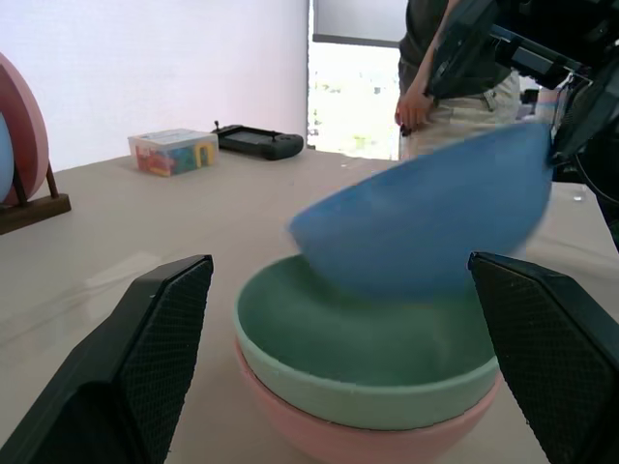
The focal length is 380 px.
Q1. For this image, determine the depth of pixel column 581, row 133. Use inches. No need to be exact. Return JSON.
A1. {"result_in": 7}

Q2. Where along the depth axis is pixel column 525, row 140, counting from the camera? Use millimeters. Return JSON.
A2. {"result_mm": 162}

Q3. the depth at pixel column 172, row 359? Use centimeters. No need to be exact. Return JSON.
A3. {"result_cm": 7}

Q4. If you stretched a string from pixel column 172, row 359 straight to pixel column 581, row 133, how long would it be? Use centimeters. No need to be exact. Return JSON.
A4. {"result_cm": 19}

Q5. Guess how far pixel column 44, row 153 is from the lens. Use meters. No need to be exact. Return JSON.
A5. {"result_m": 0.45}

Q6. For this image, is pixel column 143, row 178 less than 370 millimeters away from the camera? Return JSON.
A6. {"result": false}

